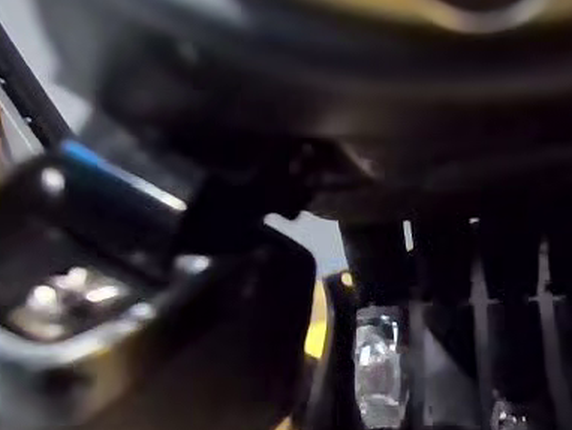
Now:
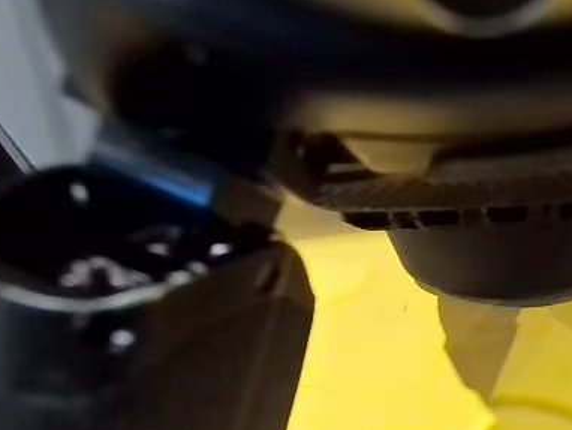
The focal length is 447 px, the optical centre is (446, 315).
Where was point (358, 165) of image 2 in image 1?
on the gripper
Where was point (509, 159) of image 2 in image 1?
on the gripper
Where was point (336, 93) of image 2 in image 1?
on the gripper
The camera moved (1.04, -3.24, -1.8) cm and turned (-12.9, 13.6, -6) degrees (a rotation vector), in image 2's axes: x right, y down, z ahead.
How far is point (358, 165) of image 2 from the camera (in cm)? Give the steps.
In image 1: it moves with the camera, so can't triangulate
Depth by eye ~ 5.7 cm
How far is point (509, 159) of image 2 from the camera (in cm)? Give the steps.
In image 1: it moves with the camera, so can't triangulate
Depth by eye ~ 5.6 cm
